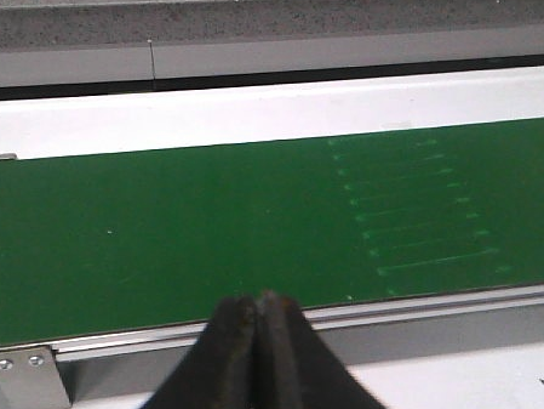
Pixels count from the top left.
What distance is pixel x=129, y=276 from the camera at? -> Estimated at 13.7 inches.
what is distance of pixel x=311, y=60 to the camera -> That's 23.6 inches.
Please verify whether the lens is less than 10 inches from pixel x=505, y=37. -> no
Please determine how far apart pixel x=141, y=365 and pixel x=308, y=255 are. -> That's roughly 5.1 inches.
